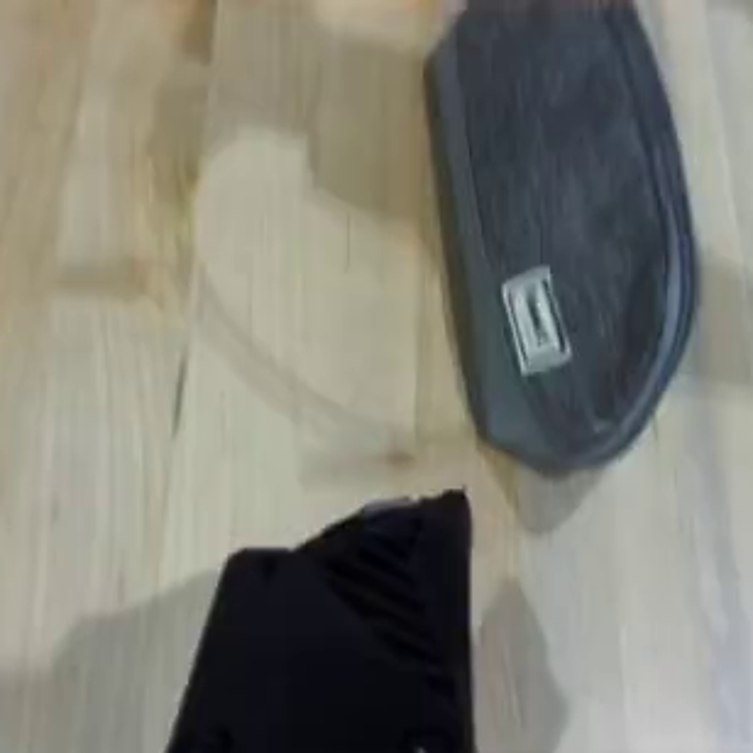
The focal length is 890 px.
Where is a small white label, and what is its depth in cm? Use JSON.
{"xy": [543, 350], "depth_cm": 33.9}
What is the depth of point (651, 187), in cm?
33.0
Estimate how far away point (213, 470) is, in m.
0.31
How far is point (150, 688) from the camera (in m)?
0.28
